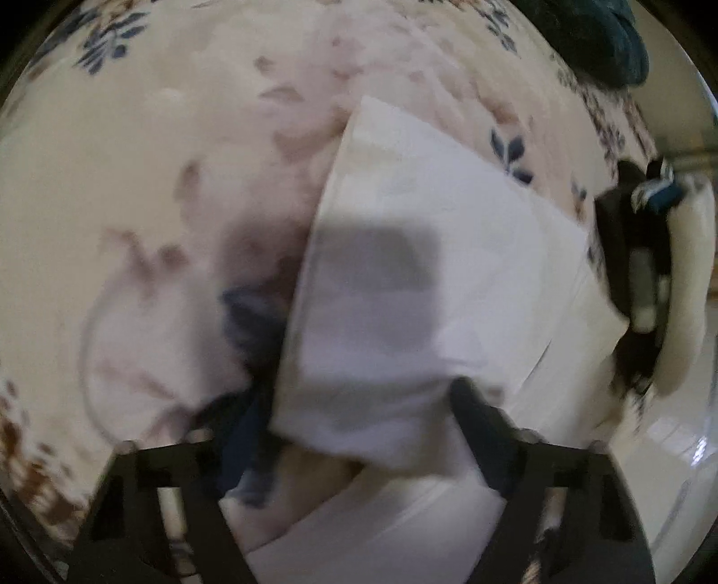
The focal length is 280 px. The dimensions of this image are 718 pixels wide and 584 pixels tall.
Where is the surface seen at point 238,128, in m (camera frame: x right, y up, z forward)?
(-0.048, 0.068, 0.085)

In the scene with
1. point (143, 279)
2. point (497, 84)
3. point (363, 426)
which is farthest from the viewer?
point (497, 84)

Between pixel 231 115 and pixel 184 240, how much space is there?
0.178ft

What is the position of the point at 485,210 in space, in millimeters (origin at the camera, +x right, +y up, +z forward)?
(63, 45, 124)

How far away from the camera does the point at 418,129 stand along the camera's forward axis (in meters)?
0.110

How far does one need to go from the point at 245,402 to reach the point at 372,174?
0.319 ft

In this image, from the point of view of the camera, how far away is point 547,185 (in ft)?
0.520

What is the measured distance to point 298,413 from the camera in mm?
96

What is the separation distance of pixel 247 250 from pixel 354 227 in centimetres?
4.1

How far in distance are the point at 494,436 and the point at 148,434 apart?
5.08 inches

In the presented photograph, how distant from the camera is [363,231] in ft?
0.341

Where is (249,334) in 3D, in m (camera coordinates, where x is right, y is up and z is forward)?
(-0.040, -0.013, 0.093)

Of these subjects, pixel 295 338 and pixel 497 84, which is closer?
pixel 295 338

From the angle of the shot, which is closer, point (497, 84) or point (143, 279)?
point (143, 279)

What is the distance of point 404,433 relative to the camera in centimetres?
11.6

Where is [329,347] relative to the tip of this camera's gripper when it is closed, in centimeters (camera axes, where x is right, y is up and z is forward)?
(-1.1, 1.7, -3.2)

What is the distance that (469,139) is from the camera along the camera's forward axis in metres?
0.127

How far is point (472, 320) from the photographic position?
12.6cm

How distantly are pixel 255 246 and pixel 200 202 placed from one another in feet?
0.091

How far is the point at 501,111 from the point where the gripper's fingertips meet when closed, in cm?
19.3

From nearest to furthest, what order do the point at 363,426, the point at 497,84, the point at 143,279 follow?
the point at 143,279 < the point at 363,426 < the point at 497,84

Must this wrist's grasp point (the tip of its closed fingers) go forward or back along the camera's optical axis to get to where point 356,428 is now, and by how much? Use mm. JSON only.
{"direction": "back", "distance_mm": 27}

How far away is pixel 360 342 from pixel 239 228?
0.062 m

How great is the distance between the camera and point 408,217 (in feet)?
0.360

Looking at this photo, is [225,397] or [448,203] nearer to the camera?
[225,397]

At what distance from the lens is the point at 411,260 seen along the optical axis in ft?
0.367

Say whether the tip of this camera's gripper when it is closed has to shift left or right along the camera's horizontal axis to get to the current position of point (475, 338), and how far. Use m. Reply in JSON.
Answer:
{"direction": "right", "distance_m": 0.057}
